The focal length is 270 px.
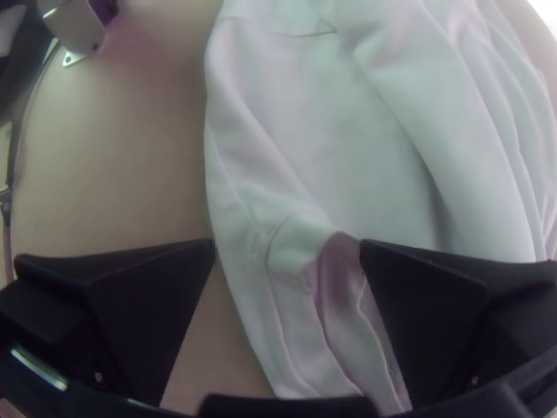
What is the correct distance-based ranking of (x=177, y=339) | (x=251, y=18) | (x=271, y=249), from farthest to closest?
1. (x=251, y=18)
2. (x=271, y=249)
3. (x=177, y=339)

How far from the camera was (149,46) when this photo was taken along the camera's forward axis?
0.17 m

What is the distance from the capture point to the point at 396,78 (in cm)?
13.1

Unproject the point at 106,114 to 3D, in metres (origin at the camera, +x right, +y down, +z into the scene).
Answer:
(-0.134, -0.068, 0.164)

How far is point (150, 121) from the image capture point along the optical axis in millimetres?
162

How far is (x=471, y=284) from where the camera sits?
4.7 centimetres

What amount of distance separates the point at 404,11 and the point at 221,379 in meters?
0.26

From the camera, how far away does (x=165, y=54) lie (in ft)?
0.56

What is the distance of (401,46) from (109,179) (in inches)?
8.32

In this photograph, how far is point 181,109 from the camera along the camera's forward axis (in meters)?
0.16

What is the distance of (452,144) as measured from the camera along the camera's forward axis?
112 millimetres

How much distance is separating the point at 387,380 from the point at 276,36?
0.23 metres

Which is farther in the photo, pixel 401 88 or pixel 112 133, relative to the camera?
pixel 112 133

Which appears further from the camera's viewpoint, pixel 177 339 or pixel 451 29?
pixel 451 29

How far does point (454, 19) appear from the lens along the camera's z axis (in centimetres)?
13.4

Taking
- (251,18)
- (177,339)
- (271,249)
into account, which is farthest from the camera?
(251,18)

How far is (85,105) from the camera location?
167mm

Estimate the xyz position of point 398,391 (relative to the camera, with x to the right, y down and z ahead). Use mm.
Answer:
(66, 108, 115)

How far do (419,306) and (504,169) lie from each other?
0.314 feet

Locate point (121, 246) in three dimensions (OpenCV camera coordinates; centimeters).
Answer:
(-10.2, 2.7, 15.0)

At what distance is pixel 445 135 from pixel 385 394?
0.15m

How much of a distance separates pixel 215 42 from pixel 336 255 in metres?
0.14
